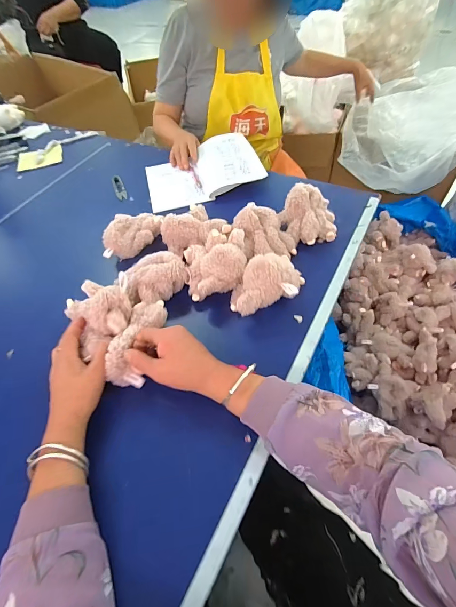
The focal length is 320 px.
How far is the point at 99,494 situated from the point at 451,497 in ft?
1.180

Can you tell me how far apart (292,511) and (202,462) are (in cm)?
16.6

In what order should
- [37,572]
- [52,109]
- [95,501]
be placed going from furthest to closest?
[52,109], [95,501], [37,572]

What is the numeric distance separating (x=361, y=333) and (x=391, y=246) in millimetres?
397

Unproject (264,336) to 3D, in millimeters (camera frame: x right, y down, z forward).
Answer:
(57, 52, 496)

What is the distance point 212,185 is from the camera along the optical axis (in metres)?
0.736

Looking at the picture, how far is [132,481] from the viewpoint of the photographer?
0.390 metres

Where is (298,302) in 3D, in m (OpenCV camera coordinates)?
(0.118, -0.002, 0.534)

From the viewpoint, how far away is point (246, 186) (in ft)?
2.364

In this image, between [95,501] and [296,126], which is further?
[296,126]

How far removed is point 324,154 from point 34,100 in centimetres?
149.1

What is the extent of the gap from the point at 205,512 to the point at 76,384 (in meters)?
0.226

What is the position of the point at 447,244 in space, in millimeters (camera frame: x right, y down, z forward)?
(752, -204, 1092)

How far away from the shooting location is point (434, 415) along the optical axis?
786 millimetres

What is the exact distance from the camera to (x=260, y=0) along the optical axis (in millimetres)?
784

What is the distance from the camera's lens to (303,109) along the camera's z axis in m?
1.300

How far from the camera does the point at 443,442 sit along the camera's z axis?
82.8 centimetres

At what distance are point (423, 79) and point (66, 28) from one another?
195.0cm

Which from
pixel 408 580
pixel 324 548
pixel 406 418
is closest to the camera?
pixel 408 580

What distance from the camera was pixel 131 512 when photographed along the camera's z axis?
0.370 metres

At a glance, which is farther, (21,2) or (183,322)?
(21,2)

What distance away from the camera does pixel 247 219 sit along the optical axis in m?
0.572

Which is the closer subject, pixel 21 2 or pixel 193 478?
pixel 193 478
